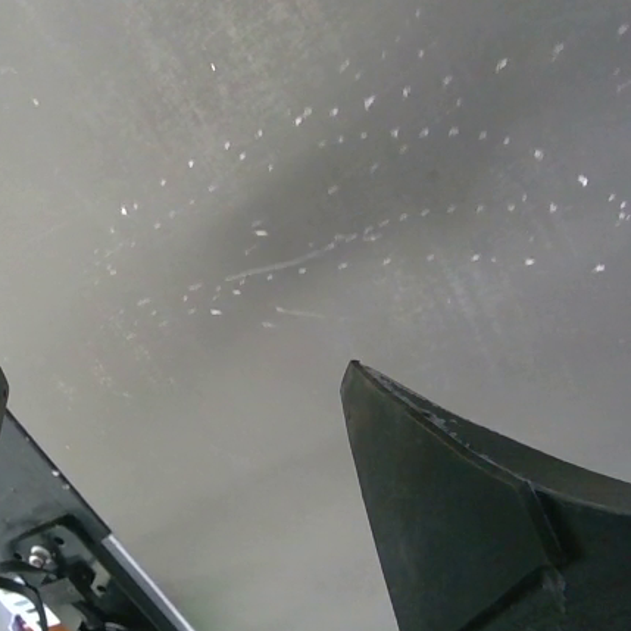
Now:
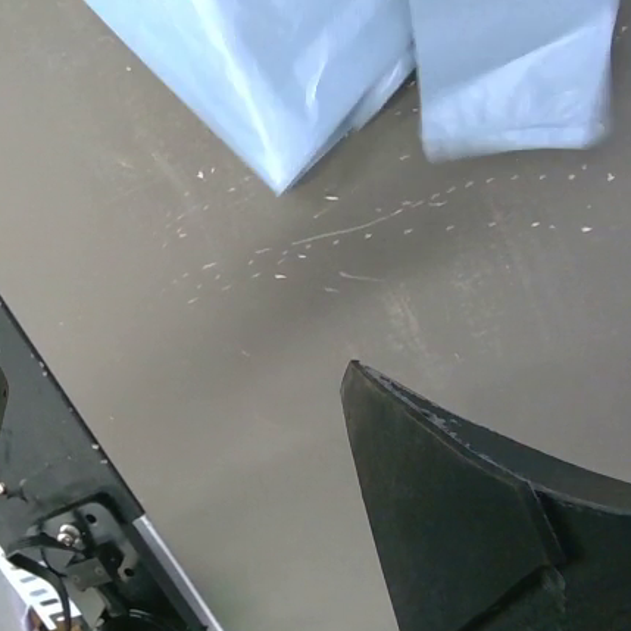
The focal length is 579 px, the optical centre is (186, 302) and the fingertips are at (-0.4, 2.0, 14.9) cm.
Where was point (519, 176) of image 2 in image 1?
[456, 208]
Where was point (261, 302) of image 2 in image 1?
[200, 338]
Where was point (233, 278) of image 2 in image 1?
[169, 314]
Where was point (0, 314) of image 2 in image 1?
out of view
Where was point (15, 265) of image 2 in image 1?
out of view
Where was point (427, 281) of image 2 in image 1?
[367, 316]
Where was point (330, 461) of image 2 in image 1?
[286, 484]
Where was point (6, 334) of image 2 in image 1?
out of view
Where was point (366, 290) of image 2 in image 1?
[306, 326]
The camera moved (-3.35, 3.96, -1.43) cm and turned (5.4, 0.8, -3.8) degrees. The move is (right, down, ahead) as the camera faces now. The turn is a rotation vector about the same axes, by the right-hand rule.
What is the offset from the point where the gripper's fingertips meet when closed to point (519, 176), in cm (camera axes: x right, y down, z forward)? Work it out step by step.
Match in image 1: (456, 208)
Lens distortion: small
Corrected for the turn = (456, 208) rotated by (-5.4, -0.8, 3.8) degrees = (448, 281)
Shift in y = 281 − 176 = 105 px
Pixels from centre = 281 − 302 = -21 px
Depth = (focal length × move down − pixels from centre × move ahead) ÷ shift = (579 × 3.96 − (-21) × (-1.43)) ÷ 105 = (2292.84 − 30.03) ÷ 105 = 2262.81 ÷ 105 = 21.6 cm
Right of the camera = (x − centre x) × depth ÷ focal length = (519 − 186) × 21.6 ÷ 579 = 12.4 cm
Down from the camera = (y − centre y) × depth ÷ focal length = (176 − 302) × 21.6 ÷ 579 = -4.7 cm
From the fingertips = (right, down, depth) − fingertips = (12.4, -4.7, 21.6) − (-0.4, 2.0, 14.9) = (12.8, -6.7, 6.7) cm
Between the fingers? no
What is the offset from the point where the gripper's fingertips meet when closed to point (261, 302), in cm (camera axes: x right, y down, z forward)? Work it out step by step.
Match in image 1: (200, 338)
Lens distortion: small
Corrected for the turn = (200, 338) rotated by (-5.4, -0.8, 3.8) degrees = (188, 394)
Shift in y = 394 − 302 = 92 px
Pixels from centre = 394 − 302 = 92 px
Depth = (focal length × move down − pixels from centre × move ahead) ÷ shift = (579 × 3.96 − 92 × (-1.43)) ÷ 92 = (2292.84 − (-131.56)) ÷ 92 = 2424.4 ÷ 92 = 26.4 cm
Right of the camera = (x − centre x) × depth ÷ focal length = (261 − 186) × 26.4 ÷ 579 = 3.4 cm
Down from the camera = (y − centre y) × depth ÷ focal length = (302 − 302) × 26.4 ÷ 579 = 0.0 cm
From the fingertips = (right, down, depth) − fingertips = (3.4, 0.0, 26.4) − (-0.4, 2.0, 14.9) = (3.8, -2.0, 11.5) cm
Between the fingers? no
